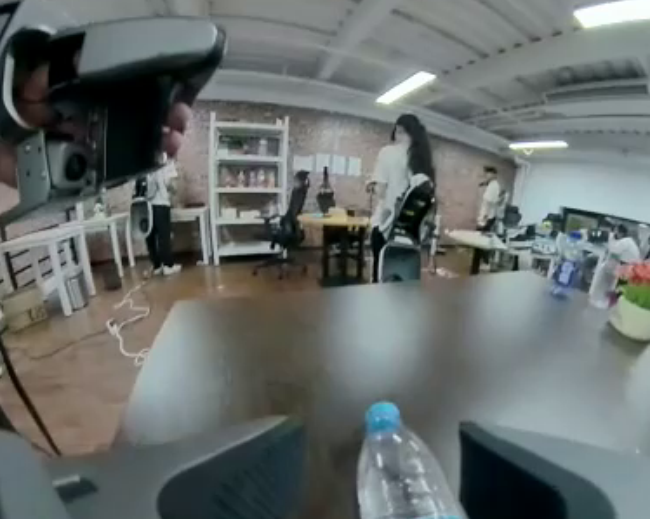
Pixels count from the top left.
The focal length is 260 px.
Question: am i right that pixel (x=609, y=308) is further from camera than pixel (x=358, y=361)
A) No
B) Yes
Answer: B

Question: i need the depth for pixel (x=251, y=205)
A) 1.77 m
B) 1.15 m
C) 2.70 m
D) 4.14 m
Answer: D

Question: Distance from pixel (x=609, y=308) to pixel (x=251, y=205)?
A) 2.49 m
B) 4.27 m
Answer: B

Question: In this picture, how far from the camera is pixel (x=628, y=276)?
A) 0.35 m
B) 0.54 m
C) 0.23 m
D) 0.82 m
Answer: A

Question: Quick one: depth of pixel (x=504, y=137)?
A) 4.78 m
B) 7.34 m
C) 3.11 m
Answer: A

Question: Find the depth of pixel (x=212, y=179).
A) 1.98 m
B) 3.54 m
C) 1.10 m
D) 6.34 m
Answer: B

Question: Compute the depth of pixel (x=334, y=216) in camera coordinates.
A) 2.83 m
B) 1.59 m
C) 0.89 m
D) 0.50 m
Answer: A

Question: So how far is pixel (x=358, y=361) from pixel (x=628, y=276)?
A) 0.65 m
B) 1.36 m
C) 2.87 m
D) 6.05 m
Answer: A

